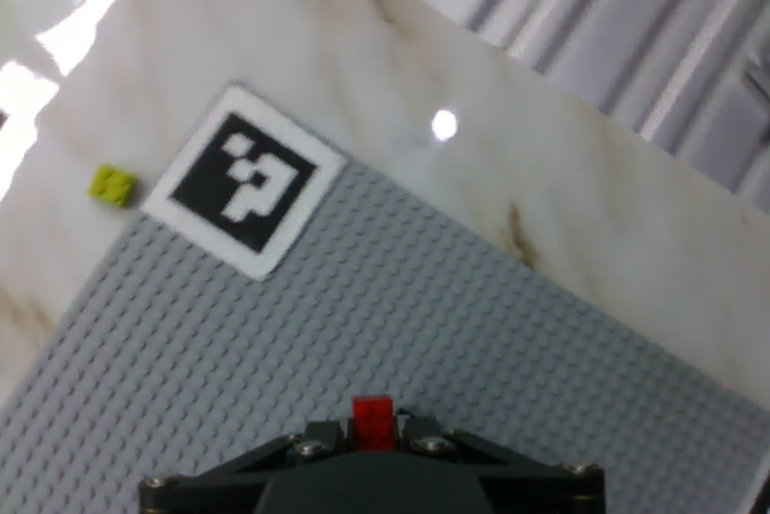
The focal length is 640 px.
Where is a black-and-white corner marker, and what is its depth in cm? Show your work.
Location: (244, 184)
Edges: (203, 247), (288, 118)
Apparent span = sqrt((288 - 203)^2 + (247 - 118)^2) = 154 px
Real span: about 7.2 cm
Distance from the camera = focal length * real span / apparent span = 640 * 7.2 / 154 = 29.9 cm
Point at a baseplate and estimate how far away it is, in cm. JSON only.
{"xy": [197, 357], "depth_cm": 29.1}
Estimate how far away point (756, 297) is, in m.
0.319
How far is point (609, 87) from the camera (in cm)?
32.7
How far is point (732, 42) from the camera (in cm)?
33.5
